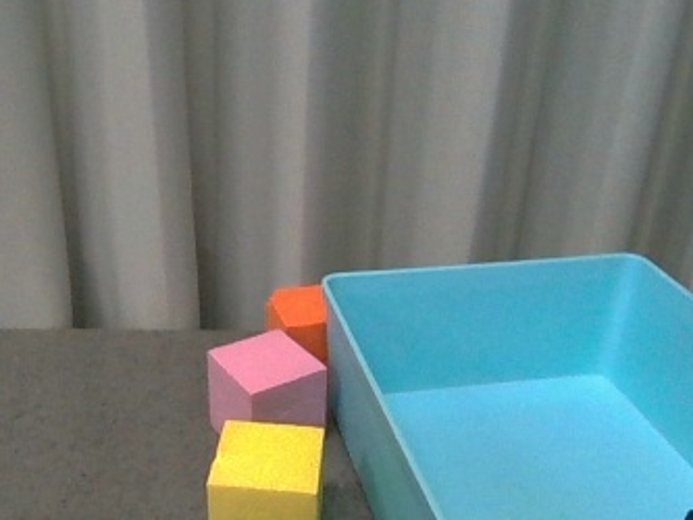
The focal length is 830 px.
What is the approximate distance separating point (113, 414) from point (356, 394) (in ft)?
0.648

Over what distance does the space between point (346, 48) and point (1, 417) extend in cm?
38.4

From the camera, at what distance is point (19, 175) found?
0.646 m

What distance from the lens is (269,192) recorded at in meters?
0.707

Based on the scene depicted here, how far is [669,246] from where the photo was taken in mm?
750

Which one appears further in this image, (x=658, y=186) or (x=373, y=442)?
(x=658, y=186)

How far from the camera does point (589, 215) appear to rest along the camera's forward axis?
714mm

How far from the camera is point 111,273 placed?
28.24 inches

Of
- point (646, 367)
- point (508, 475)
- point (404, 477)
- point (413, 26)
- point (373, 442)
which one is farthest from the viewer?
point (413, 26)

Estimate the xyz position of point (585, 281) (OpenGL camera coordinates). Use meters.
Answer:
(0.174, -0.018, -0.636)

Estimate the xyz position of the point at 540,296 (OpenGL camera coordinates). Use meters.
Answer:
(0.141, -0.028, -0.631)

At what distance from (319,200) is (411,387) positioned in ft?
0.573

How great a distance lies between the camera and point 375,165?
728mm

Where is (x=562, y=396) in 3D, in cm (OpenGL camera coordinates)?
(16.3, -10.5, -64.3)

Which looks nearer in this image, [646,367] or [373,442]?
[373,442]

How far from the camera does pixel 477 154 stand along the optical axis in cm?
67.4

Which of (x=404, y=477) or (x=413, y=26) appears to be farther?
(x=413, y=26)

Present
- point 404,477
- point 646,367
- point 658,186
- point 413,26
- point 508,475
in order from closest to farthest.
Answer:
1. point 404,477
2. point 508,475
3. point 646,367
4. point 413,26
5. point 658,186

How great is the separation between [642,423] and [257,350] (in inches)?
11.19

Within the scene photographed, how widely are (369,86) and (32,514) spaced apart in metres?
0.422

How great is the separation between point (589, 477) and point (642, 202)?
26.2cm

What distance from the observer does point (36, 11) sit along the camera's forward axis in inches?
24.49

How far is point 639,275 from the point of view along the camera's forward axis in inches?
24.80
